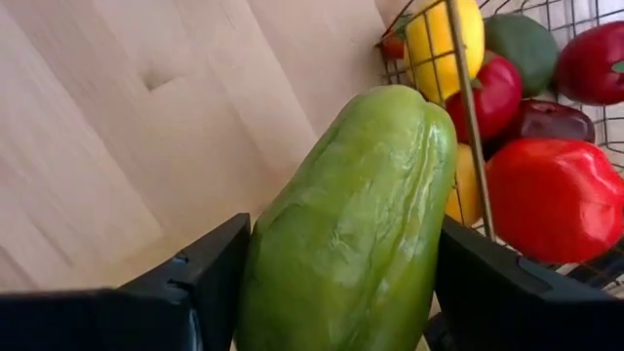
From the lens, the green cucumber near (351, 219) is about 3.2 in away.
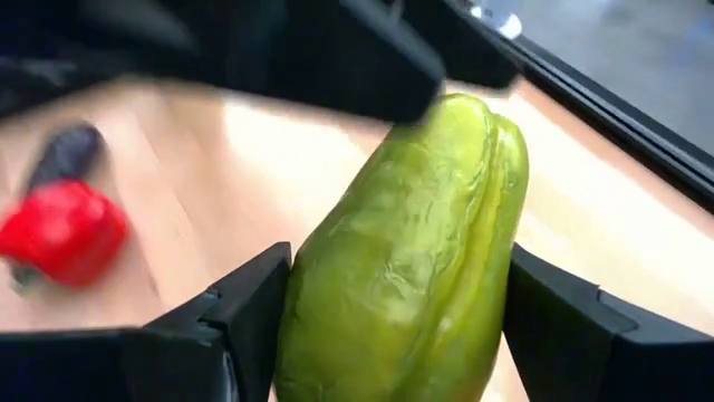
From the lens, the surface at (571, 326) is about 2.7 in away.
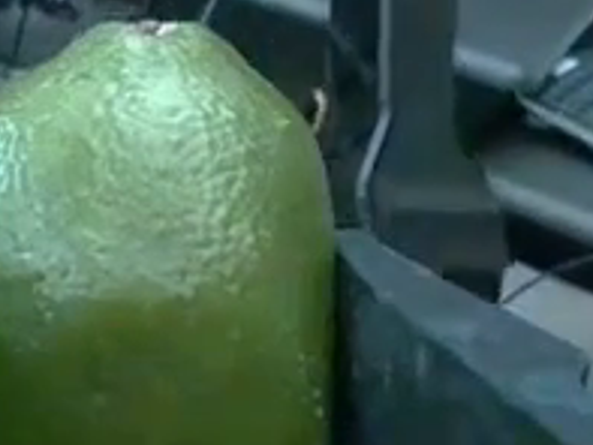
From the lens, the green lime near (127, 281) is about 3.5 in away.
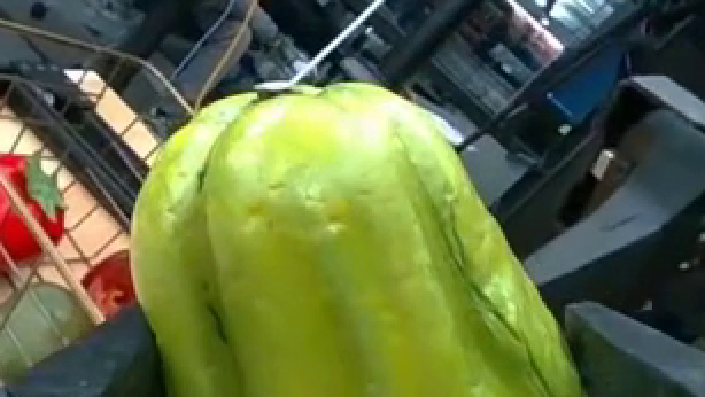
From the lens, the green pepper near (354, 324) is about 3.3 in away.
